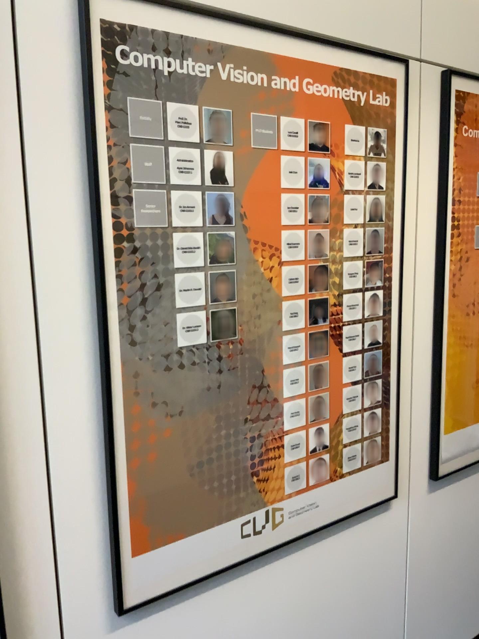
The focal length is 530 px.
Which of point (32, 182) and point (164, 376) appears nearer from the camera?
point (32, 182)

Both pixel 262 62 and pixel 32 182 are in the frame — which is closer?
pixel 32 182

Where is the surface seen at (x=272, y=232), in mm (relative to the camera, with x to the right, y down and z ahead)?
(81, -194, 1292)

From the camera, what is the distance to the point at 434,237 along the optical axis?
1669mm

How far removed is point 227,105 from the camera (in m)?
1.19

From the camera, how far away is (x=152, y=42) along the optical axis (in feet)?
3.53

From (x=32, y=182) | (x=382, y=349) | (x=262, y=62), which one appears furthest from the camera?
(x=382, y=349)

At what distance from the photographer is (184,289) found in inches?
46.5

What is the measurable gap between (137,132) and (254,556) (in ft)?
3.55

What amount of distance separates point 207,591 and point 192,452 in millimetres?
382

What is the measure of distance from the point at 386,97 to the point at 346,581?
142 cm

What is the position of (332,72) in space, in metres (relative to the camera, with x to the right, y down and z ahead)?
(0.24, -0.60, 1.35)

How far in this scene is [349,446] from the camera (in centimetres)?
153

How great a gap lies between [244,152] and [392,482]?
111cm

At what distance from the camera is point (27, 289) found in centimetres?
101

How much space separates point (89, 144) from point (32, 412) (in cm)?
53

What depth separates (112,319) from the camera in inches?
43.0

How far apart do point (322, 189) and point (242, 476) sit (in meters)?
0.75

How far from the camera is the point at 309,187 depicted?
1344 mm

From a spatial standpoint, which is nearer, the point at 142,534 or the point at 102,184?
the point at 102,184

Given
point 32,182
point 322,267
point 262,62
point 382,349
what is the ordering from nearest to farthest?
point 32,182 < point 262,62 < point 322,267 < point 382,349

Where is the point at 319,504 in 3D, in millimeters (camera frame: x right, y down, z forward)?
(225, 534, 1489)

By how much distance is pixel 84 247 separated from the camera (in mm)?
1067
